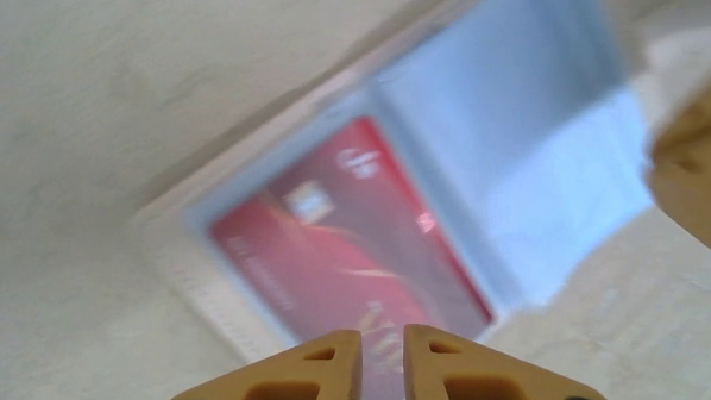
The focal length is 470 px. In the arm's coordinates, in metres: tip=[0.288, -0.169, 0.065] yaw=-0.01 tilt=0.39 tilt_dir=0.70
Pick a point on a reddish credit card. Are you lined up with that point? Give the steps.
Reddish credit card: at (339, 245)
Spot straight below the gripper: (334, 265)
Gap right in the picture: about 0.001 m
Gap up in the picture: about 0.005 m
Picture right, in the arm's axes = (cos(yaw), sin(yaw)) = (cos(-0.01), sin(-0.01)) = (1.000, -0.010)
Picture up, in the arm's axes = (-sin(yaw), cos(yaw)) = (0.010, 1.000)
Move = gap right * picture right + gap up * picture up = 0.001 * (1.000, -0.010) + 0.005 * (0.010, 1.000) = (0.001, 0.005) m
New position = tip + move = (0.288, -0.169) + (0.001, 0.005) = (0.289, -0.164) m
Length of the move = sqrt(0.001^2 + 0.005^2) = 0.005 m
Lined up (within 0.02 m)? 0.005 < 0.02, so yes
